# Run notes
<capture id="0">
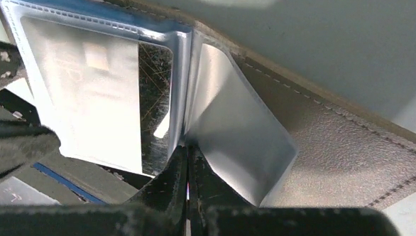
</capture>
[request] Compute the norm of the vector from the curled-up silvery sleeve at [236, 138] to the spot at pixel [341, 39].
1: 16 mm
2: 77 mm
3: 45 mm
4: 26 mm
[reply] 3: 45 mm
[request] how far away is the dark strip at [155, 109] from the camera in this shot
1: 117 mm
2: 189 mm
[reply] 1: 117 mm
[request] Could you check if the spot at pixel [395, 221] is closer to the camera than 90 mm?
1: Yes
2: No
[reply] 2: No
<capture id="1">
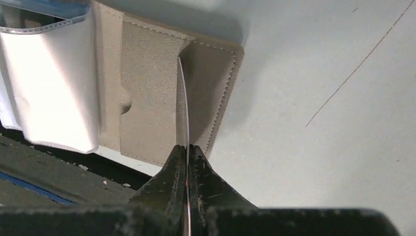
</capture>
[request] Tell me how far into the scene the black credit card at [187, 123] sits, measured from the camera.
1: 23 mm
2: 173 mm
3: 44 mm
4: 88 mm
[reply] 2: 173 mm
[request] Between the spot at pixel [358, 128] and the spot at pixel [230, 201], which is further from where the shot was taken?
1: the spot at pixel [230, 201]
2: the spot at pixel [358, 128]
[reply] 2: the spot at pixel [358, 128]
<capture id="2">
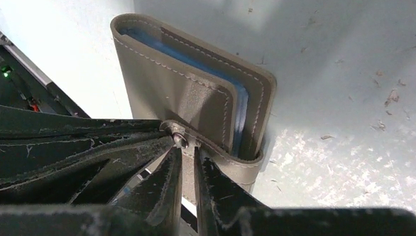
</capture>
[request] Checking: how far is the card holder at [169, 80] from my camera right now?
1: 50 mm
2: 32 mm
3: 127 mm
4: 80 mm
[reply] 3: 127 mm
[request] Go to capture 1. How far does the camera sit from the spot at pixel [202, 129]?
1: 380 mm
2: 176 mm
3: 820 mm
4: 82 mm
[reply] 2: 176 mm
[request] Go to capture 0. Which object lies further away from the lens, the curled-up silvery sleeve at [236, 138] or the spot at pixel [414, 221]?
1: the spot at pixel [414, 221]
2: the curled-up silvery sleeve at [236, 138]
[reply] 1: the spot at pixel [414, 221]
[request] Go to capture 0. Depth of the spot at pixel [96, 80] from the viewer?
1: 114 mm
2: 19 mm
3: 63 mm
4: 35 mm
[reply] 1: 114 mm
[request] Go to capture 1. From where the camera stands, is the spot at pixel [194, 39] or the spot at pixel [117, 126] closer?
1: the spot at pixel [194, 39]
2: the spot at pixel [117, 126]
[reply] 1: the spot at pixel [194, 39]
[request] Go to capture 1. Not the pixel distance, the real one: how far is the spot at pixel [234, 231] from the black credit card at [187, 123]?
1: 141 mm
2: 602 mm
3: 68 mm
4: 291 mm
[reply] 1: 141 mm
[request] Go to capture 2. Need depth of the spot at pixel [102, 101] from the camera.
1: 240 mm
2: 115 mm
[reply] 1: 240 mm
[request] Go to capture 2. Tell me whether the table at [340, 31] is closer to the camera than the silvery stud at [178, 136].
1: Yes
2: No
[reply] 1: Yes
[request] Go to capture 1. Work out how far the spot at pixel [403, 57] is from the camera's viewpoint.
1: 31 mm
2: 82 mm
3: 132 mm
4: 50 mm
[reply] 3: 132 mm
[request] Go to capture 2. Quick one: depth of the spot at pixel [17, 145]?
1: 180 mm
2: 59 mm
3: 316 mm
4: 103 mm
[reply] 4: 103 mm
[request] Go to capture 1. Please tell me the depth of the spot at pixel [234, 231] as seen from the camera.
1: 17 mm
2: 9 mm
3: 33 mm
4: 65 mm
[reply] 3: 33 mm
